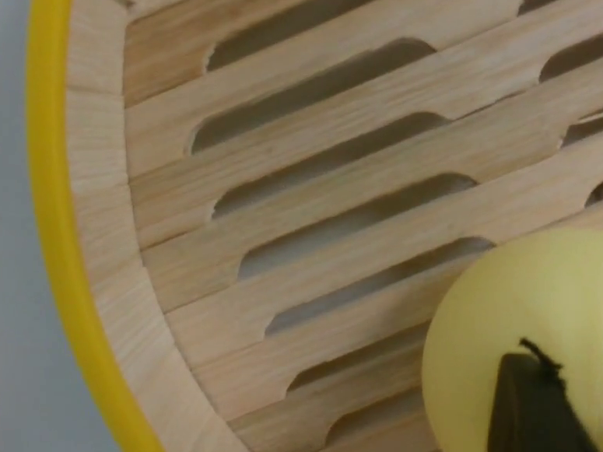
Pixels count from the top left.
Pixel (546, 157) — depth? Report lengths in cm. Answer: 14.1
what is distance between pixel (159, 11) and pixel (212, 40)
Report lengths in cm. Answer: 1.2
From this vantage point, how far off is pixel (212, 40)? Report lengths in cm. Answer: 13.8
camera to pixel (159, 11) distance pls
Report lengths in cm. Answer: 13.8
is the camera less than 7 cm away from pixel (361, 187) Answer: no
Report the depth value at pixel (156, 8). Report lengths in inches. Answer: 5.4
